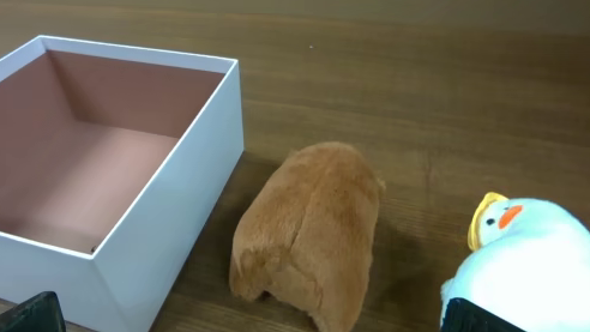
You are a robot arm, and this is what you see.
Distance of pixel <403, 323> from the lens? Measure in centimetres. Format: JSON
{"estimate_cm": 24}
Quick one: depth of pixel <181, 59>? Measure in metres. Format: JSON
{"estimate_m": 0.31}
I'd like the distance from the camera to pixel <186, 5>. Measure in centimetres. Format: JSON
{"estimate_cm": 61}
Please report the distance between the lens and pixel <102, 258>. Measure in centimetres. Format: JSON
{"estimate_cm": 17}
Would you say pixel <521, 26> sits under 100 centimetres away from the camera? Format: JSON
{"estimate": true}
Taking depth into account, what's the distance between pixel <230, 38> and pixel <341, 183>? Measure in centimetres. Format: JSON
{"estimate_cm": 39}
